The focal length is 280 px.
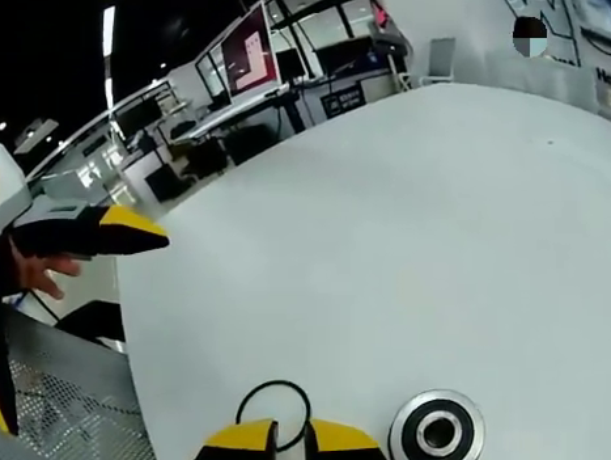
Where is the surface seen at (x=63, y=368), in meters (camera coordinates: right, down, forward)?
(-0.198, 0.101, 0.138)

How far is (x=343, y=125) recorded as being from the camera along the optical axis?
1.873ft

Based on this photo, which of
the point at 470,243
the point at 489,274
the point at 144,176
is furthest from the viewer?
the point at 144,176

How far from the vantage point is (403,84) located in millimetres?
1911

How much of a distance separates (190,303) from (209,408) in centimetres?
10.9

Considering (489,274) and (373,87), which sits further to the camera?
(373,87)

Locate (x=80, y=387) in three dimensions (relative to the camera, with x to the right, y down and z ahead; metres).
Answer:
(-0.181, 0.115, 0.138)

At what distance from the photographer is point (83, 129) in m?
3.201

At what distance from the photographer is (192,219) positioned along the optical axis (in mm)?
388

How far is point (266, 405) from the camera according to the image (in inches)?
5.06

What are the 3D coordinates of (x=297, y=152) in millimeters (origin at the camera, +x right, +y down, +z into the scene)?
(-13, -139, 483)

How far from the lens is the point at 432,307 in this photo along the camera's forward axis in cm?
15.2

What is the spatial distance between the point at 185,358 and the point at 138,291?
0.493 ft

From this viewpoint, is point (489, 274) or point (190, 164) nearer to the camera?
point (489, 274)

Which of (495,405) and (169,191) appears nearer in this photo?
(495,405)

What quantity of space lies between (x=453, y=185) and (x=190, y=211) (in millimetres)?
377

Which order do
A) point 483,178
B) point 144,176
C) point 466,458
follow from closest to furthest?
1. point 466,458
2. point 483,178
3. point 144,176

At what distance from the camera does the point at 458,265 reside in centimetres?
17.2

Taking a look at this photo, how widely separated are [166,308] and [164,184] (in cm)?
329.3

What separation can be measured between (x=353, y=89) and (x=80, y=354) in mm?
2145

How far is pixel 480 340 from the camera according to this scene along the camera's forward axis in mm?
122

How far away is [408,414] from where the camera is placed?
9.0cm

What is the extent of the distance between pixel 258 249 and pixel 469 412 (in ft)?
0.718
